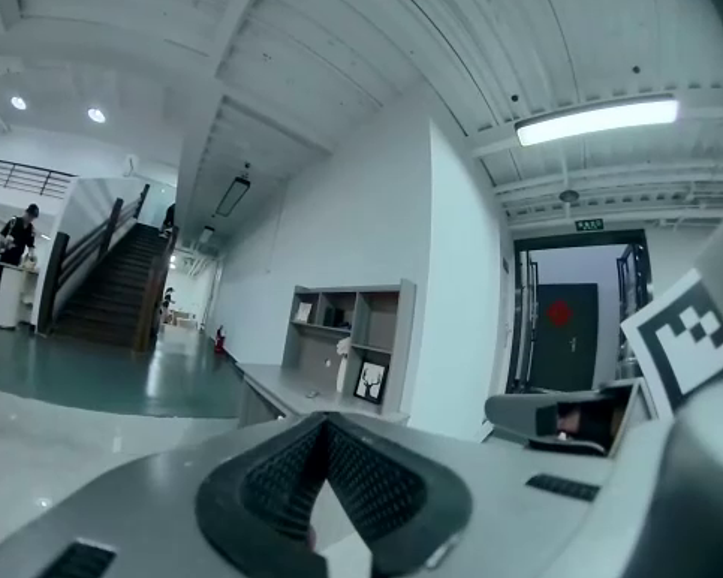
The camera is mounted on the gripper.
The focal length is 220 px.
The distance from the camera to the surface at (202,135) is 1.7 meters.
Going straight from the surface at (121,285) to the surface at (207,135) covers 3.0 meters.
The range from the camera to the surface at (452,288) is 1.3 meters.
From the look of it, the surface at (207,135) is 1.7 meters from the camera.
Of the surface at (121,285) and the surface at (331,291), the more distant from the viewpoint is the surface at (121,285).
